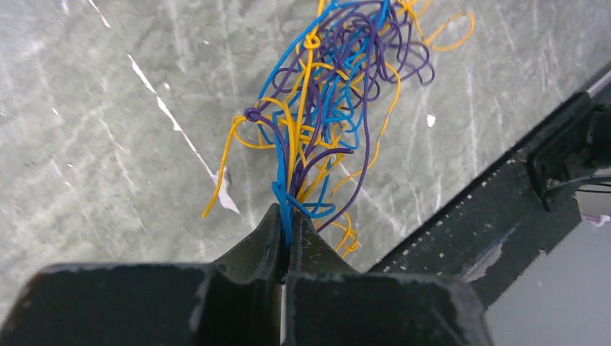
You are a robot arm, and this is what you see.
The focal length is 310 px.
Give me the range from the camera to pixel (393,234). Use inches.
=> 10.2 in.
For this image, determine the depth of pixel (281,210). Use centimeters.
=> 12.8 cm.
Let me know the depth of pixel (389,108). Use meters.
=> 0.245 m.
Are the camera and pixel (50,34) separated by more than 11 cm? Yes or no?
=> Yes.
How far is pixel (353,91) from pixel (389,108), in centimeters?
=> 3.9 cm.
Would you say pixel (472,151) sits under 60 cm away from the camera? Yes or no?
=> Yes.
